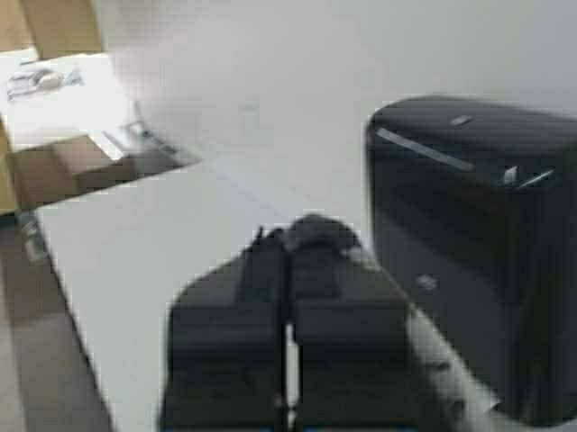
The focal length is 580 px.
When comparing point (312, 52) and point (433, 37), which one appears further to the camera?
point (312, 52)

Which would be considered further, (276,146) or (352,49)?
(276,146)

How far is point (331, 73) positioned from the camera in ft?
3.216

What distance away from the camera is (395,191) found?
635 millimetres

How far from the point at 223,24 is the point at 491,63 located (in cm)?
78.0

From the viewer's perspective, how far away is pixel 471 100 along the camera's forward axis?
694 millimetres

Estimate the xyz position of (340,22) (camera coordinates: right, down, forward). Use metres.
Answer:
(0.039, -0.282, 0.897)

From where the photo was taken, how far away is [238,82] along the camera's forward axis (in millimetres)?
1335

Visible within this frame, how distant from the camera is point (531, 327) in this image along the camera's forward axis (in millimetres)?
549

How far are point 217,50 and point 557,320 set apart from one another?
1058 millimetres

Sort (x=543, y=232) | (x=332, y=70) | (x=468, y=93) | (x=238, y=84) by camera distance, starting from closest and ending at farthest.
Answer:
1. (x=543, y=232)
2. (x=468, y=93)
3. (x=332, y=70)
4. (x=238, y=84)

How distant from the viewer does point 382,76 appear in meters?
0.858

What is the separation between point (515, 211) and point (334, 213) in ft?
2.149

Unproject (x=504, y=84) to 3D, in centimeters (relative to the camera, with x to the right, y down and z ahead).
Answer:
(21.6, -13.7, 66.2)

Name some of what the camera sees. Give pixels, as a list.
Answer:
- pale smooth counter (136, 243)

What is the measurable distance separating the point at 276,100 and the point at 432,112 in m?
0.589

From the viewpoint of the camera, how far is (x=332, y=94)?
1.005m

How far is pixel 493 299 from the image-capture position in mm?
554
